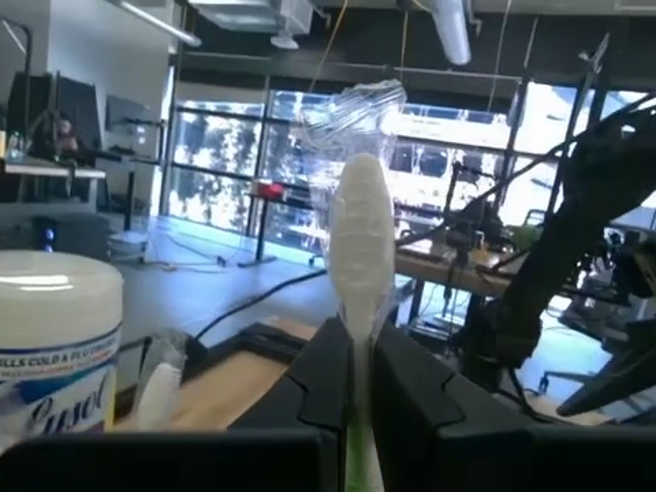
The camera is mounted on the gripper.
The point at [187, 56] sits 5283 millimeters from the camera.
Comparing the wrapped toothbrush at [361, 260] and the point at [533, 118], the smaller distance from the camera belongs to the wrapped toothbrush at [361, 260].
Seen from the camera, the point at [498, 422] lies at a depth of 58 millimeters.
